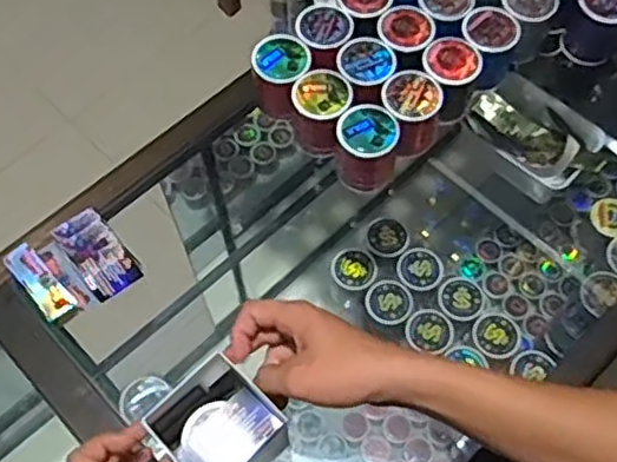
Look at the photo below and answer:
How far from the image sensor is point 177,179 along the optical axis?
129.5 cm

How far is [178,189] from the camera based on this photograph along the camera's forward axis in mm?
1295

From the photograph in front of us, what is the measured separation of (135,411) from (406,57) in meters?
0.443

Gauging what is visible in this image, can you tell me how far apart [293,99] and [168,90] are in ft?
4.046

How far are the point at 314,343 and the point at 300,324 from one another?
0.019m

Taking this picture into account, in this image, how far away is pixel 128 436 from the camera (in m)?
0.515

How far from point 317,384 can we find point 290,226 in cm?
81.9

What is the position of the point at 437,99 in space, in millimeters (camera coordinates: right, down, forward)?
(116, -119, 665)

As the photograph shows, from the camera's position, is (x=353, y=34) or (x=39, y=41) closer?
(x=353, y=34)

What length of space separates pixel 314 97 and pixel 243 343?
0.800ft

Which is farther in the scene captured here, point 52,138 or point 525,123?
point 52,138

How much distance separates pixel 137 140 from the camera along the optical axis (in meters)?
1.719

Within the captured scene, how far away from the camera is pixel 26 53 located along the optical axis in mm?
1894

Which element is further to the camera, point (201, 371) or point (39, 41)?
point (39, 41)

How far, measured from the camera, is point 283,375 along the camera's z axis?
51.1 cm

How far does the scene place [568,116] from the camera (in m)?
1.008

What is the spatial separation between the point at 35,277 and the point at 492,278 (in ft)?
2.606

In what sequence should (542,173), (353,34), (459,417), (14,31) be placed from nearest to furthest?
(459,417)
(353,34)
(542,173)
(14,31)

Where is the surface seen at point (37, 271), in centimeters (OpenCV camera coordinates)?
(-23.2, 3.5, 63.4)

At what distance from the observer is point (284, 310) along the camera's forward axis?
535mm

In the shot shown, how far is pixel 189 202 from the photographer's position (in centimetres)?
130.0

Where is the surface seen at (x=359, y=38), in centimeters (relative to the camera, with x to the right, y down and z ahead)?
(4.8, -18.2, 69.7)

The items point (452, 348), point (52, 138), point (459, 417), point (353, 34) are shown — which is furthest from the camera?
point (52, 138)
